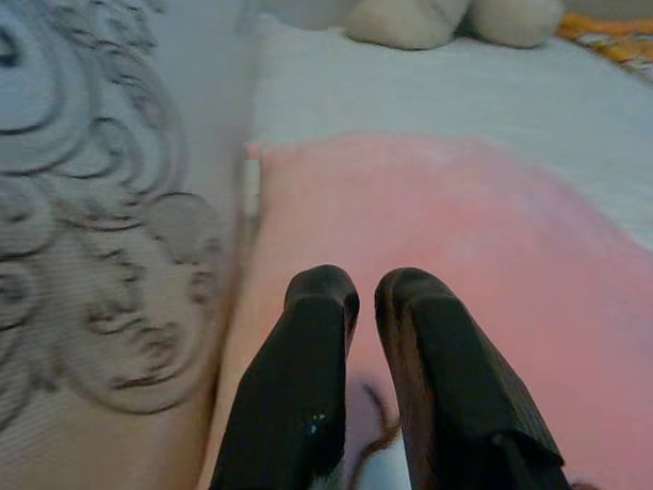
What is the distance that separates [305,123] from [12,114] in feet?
1.52

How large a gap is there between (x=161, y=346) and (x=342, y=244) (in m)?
0.10

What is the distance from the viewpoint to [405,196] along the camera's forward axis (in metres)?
0.26

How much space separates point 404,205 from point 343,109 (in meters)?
0.40

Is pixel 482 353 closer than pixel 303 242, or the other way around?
pixel 482 353

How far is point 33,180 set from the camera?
4.80 inches

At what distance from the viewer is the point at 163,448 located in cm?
15.3

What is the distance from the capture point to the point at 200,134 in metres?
0.24

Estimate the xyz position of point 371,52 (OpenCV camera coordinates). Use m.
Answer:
(0.084, -0.363, 0.817)

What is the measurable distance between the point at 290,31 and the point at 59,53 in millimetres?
825

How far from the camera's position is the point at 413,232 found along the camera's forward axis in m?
0.23

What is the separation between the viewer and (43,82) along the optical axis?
135 mm

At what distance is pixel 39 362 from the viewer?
0.11 m

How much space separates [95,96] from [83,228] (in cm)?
5.4

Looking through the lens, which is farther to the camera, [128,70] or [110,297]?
[128,70]

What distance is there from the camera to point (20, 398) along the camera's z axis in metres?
0.11

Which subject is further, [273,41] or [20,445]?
[273,41]

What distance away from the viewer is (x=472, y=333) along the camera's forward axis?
7.1 centimetres

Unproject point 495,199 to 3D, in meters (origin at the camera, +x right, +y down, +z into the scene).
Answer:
(0.100, -0.027, 0.256)

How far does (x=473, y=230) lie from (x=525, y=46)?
2.824 feet

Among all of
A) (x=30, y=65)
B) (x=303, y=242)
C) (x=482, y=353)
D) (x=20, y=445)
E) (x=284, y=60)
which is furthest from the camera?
(x=284, y=60)

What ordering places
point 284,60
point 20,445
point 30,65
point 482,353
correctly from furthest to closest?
point 284,60 → point 30,65 → point 20,445 → point 482,353

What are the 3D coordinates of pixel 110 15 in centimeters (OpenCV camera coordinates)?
(-9.1, -9.7, 18.3)
